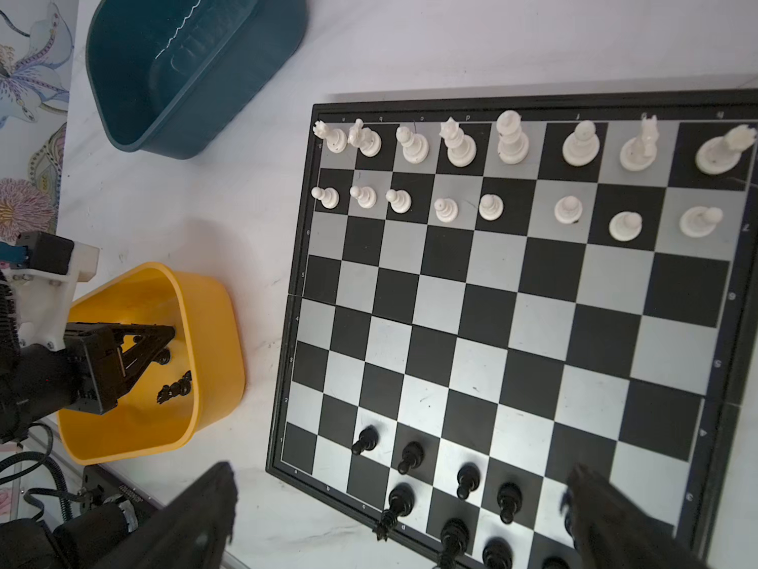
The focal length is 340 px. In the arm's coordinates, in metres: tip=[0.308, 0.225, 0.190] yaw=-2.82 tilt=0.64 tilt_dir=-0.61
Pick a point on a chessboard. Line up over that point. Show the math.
Chessboard: at (537, 338)
Going straight down, the gripper lands at: (486, 372)
Offset right in the image ≈ 0.033 m
Offset up in the image ≈ 0.023 m
Image right, in the arm's axes = (cos(yaw), sin(yaw)) = (cos(-2.82), sin(-2.82)) = (-0.949, -0.316)
Image up, in the arm's axes = (-sin(yaw), cos(yaw)) = (0.316, -0.949)
Move = offset right × image right + offset up × image up = 0.033 × (-0.949, -0.316) + 0.023 × (0.316, -0.949) = (-0.024, -0.032) m
Goal = tip + move = (0.308, 0.225) + (-0.024, -0.032) = (0.284, 0.193) m
Distance to move = √((-0.024)² + (-0.032)²) = 0.040 m
Already lined up (within 0.02 m)? 0.040 ≥ 0.02, so no
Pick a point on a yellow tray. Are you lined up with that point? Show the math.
Yellow tray: at (152, 296)
Going straight down, the gripper lands at: (486, 372)
Offset right in the image ≈ -0.383 m
Offset up in the image ≈ 0.053 m
Image right, in the arm's axes = (cos(yaw), sin(yaw)) = (cos(-2.82), sin(-2.82)) = (-0.949, -0.316)
Image up, in the arm's axes = (-sin(yaw), cos(yaw)) = (0.316, -0.949)
Move = offset right × image right + offset up × image up = -0.383 × (-0.949, -0.316) + 0.053 × (0.316, -0.949) = (0.380, 0.071) m
Goal = tip + move = (0.308, 0.225) + (0.380, 0.071) = (0.688, 0.296) m
Distance to move = √(0.380² + 0.071²) = 0.387 m
Lined up (within 0.02 m)? 0.387 ≥ 0.02, so no
